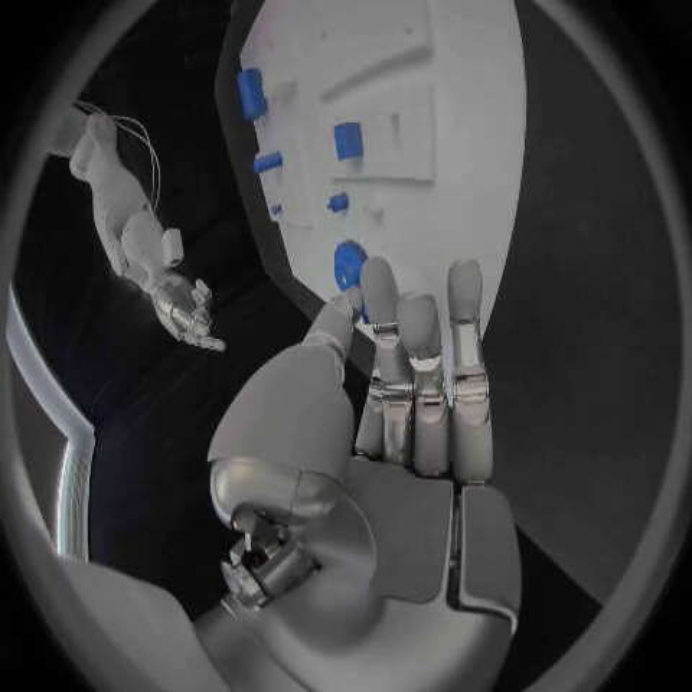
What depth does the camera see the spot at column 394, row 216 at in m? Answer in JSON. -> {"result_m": 0.160}
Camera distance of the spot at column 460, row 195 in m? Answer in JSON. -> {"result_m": 0.108}
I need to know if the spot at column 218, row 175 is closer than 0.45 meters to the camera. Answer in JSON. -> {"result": false}
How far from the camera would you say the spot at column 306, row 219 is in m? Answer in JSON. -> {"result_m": 0.259}
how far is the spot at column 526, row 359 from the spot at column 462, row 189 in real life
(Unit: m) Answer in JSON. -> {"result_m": 0.118}
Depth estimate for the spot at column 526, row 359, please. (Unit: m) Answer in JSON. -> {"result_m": 0.125}
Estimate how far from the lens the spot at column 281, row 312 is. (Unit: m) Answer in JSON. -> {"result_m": 0.958}
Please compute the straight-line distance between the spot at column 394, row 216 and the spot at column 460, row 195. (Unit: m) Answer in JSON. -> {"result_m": 0.064}
